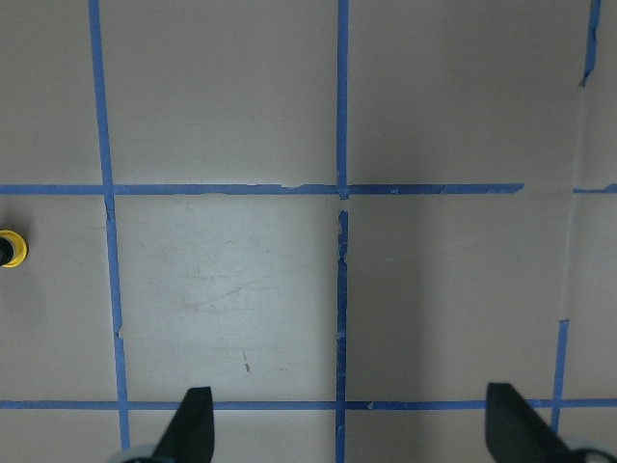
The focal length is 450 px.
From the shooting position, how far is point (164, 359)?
48.7 centimetres

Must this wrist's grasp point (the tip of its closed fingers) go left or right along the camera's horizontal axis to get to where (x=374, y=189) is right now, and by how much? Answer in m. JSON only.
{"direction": "right", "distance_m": 0.052}

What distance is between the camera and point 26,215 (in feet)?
1.513

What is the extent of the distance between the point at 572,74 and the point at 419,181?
0.182m

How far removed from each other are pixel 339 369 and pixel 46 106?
0.407 metres

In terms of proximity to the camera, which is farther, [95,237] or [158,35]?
[95,237]

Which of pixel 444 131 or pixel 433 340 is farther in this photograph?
pixel 433 340

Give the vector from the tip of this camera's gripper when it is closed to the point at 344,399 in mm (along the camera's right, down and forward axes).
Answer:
(24, 129, 335)

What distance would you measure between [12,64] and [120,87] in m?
0.108

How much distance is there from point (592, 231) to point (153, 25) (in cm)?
49.1

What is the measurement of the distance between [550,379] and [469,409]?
0.315 feet

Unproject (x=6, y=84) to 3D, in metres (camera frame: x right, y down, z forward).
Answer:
(-0.304, -0.145, 0.439)

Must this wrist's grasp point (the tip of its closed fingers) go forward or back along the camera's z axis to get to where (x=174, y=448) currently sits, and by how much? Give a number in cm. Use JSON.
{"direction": "back", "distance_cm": 5.0}

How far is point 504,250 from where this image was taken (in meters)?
0.469

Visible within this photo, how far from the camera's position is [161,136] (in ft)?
1.470

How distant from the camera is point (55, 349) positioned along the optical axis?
48.5cm

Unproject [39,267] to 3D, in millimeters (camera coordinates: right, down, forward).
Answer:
(-289, 39, 470)

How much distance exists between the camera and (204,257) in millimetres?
469

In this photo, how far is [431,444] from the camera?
50.5cm

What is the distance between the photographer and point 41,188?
0.457 m

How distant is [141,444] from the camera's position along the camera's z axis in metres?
0.503

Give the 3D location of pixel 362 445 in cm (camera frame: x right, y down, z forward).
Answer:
(5.7, 24.3, 50.5)

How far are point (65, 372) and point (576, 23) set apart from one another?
642mm

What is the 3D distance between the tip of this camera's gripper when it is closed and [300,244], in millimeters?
311

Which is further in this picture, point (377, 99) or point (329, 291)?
point (329, 291)
